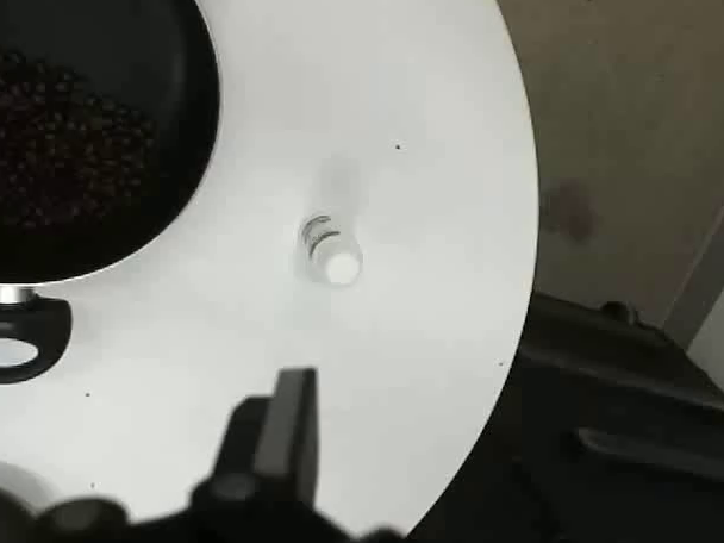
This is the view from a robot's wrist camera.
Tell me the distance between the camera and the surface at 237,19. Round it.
24 inches
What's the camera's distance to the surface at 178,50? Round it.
23 inches
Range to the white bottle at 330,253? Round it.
25 inches
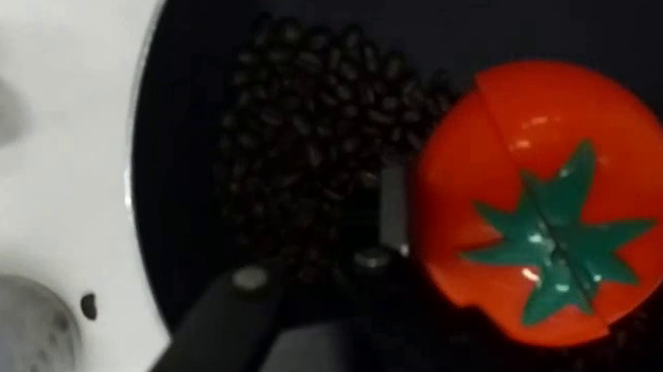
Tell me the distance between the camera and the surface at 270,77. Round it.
11 inches
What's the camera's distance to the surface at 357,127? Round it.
11 inches
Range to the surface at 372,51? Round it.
11 inches
